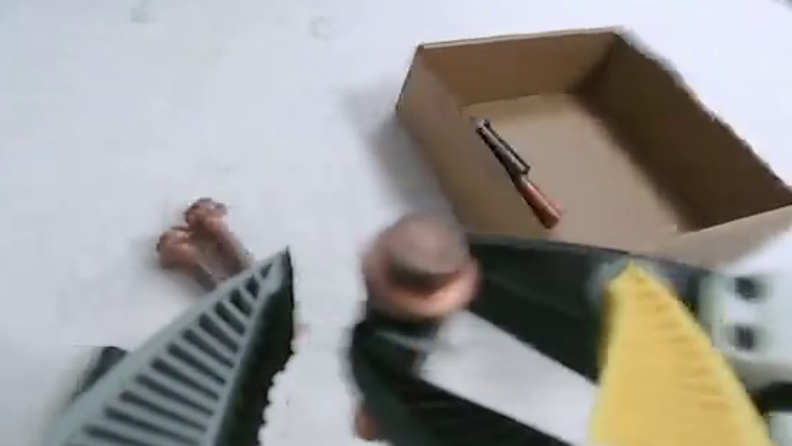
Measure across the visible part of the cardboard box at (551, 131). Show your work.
True size ≈ 22.5 cm
Edge pixels: (399, 110), (762, 161)
Size in pixels = sqrt((762 - 399)^2 + (161 - 110)^2) = 367 px
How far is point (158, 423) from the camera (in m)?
0.09
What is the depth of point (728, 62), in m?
0.60
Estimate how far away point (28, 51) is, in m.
0.40
